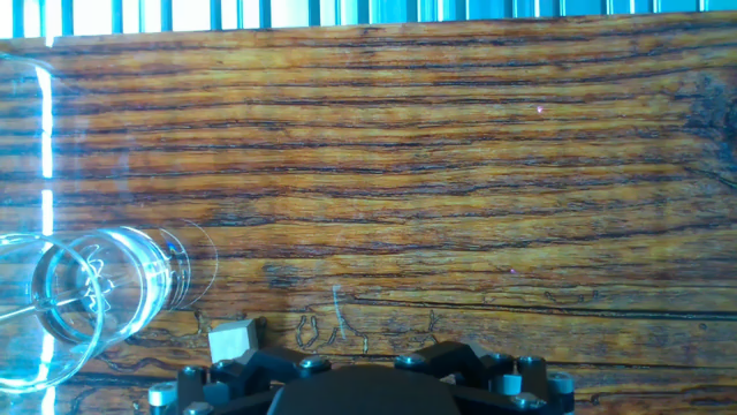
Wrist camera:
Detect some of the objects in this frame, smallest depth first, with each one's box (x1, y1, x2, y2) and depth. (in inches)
- white cube: [208, 319, 258, 363]; 15.1 in
- clear wine glass: [0, 224, 216, 393]; 15.4 in

